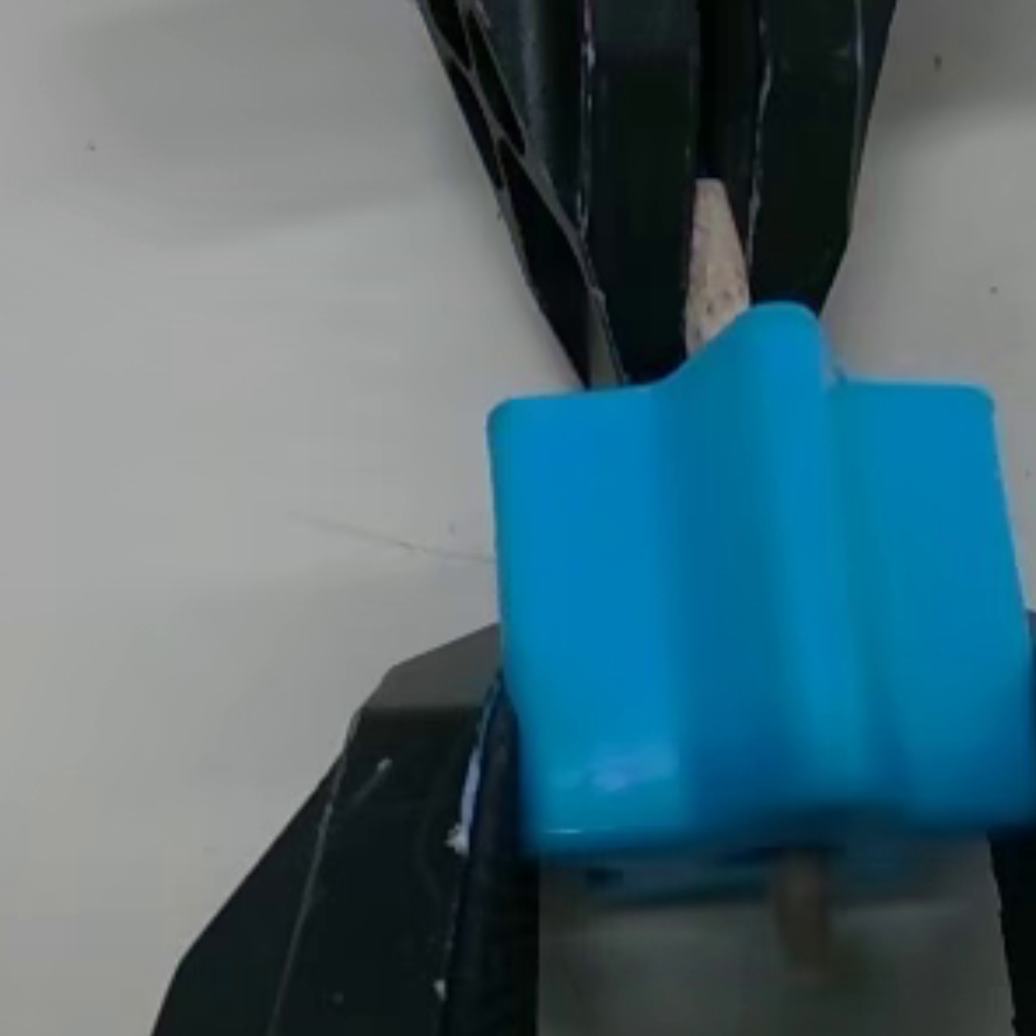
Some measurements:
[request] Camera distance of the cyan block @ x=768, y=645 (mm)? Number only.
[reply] 73
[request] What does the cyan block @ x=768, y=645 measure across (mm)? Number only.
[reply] 30
